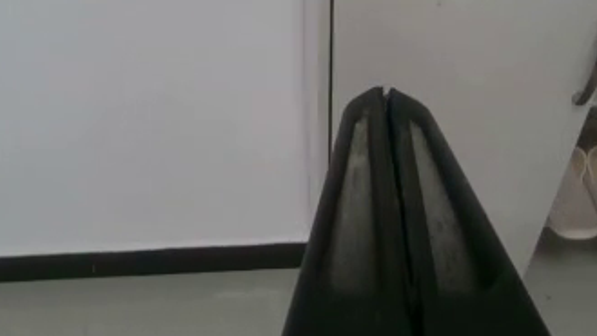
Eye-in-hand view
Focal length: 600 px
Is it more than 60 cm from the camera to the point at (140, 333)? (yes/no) Yes
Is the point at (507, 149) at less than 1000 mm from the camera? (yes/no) Yes
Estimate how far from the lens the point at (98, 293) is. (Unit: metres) Approximately 1.272 m
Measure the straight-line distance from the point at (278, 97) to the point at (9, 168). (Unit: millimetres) Approximately 493 mm
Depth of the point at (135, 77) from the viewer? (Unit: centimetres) Approximately 94.5 cm
